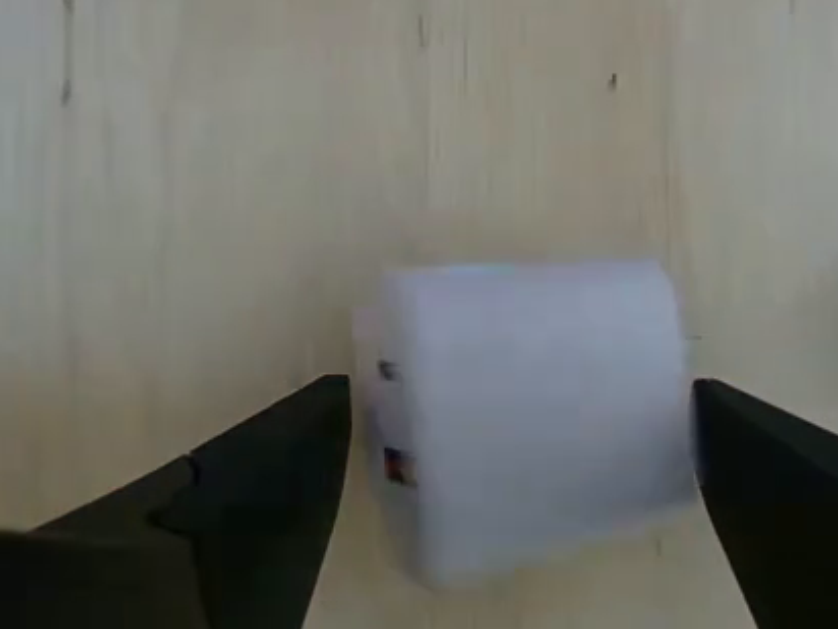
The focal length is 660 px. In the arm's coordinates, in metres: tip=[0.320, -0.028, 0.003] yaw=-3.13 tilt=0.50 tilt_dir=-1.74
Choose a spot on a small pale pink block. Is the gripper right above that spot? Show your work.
Small pale pink block: at (527, 412)
Where the gripper would land: (516, 404)
Offset right in the picture ≈ -0.001 m
Offset up in the picture ≈ -0.001 m
Picture right, in the arm's axes = (cos(yaw), sin(yaw)) = (cos(-3.13), sin(-3.13)) = (-1.000, -0.012)
Picture up, in the arm's axes = (-sin(yaw), cos(yaw)) = (0.012, -1.000)
Move = offset right × picture right + offset up × picture up = -0.001 × (-1.000, -0.012) + (-0.001) × (0.012, -1.000) = (0.001, 0.001) m
Goal = tip + move = (0.320, -0.028) + (0.001, 0.001) = (0.321, -0.027) m
Distance to move = √(0.001² + 0.001²) = 0.001 m
Lined up (within 0.02 m)? 0.001 < 0.02, so yes
